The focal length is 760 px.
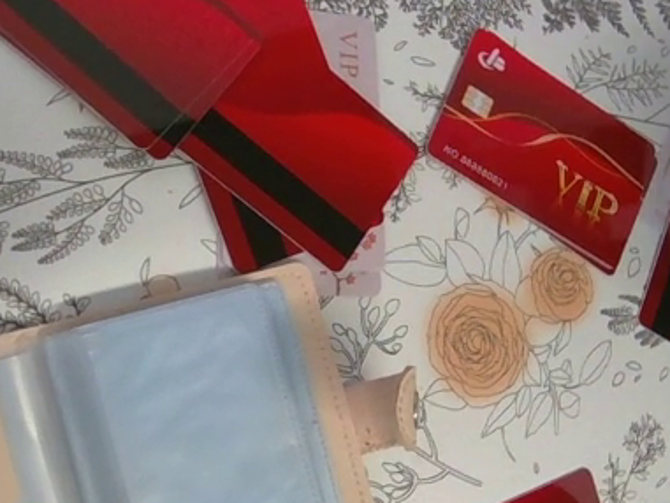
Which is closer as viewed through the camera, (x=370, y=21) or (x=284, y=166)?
(x=284, y=166)

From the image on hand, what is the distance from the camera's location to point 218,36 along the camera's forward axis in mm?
236

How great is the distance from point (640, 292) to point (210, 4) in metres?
0.185

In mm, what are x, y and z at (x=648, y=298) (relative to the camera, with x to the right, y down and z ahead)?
(115, 18, 292)

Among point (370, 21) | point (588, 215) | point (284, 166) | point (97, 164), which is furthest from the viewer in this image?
point (588, 215)

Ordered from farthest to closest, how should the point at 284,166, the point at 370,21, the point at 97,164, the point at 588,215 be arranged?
1. the point at 588,215
2. the point at 370,21
3. the point at 284,166
4. the point at 97,164

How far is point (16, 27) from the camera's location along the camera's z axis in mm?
212

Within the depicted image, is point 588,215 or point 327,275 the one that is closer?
point 327,275

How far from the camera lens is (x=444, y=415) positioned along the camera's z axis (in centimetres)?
25.0

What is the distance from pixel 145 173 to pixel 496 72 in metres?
0.133

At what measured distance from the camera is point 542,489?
0.259m

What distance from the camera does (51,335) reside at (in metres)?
0.198

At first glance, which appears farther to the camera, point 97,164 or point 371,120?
point 371,120

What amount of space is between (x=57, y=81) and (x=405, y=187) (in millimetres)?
115

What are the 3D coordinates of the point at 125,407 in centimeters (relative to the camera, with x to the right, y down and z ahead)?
(-5.6, 4.2, 19.8)

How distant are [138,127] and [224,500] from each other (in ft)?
0.358

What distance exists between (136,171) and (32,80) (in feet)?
0.128

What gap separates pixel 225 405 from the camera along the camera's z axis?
210 mm

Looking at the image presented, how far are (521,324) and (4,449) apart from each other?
6.72 inches

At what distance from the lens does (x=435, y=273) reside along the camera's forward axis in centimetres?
25.7

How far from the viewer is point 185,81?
22.9 centimetres

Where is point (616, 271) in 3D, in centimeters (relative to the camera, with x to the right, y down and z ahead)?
(10.2, 0.8, 28.8)

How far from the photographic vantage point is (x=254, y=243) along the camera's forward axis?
230mm
